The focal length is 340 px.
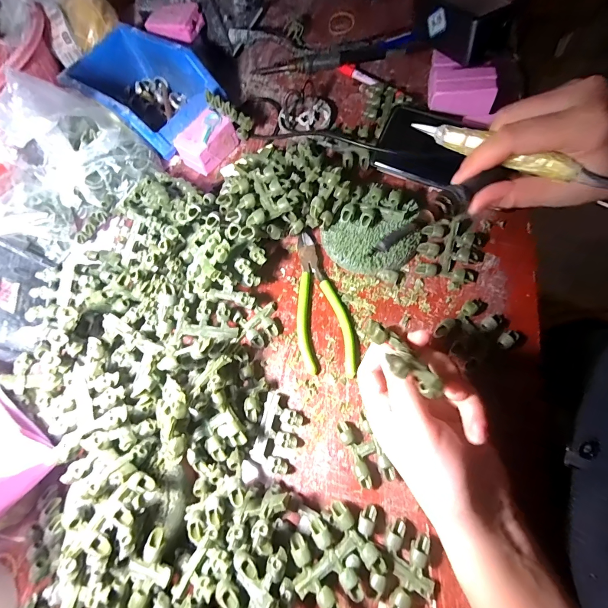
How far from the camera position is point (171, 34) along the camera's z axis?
445 mm

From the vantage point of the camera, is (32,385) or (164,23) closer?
(32,385)

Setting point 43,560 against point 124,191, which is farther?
point 124,191

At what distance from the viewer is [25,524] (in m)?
0.32

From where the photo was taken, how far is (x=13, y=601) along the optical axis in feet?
0.93

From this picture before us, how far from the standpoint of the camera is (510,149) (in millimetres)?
224

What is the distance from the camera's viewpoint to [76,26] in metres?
0.46

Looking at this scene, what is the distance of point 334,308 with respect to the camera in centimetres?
34.1

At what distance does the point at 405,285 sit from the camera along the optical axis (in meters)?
0.34

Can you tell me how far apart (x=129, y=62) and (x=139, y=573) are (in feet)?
2.01

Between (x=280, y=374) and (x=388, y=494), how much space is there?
0.14 meters

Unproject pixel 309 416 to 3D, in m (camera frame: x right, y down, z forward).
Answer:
(0.005, 0.104, 0.311)

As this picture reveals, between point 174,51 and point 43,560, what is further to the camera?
point 174,51

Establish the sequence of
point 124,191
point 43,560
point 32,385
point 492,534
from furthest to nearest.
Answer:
point 124,191 → point 32,385 → point 43,560 → point 492,534

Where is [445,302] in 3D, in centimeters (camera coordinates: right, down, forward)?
(14.0, -0.1, 33.2)

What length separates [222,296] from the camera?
0.33 metres

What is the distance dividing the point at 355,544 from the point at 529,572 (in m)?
0.11

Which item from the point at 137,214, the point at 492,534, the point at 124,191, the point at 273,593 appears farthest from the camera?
the point at 124,191

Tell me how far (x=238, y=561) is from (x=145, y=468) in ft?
0.35

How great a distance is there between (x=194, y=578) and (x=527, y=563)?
0.23 meters

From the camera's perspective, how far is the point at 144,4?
1.582 ft

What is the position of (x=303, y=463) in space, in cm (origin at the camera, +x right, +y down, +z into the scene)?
(-0.1, 14.2, 29.7)

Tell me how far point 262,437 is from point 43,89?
1.380ft
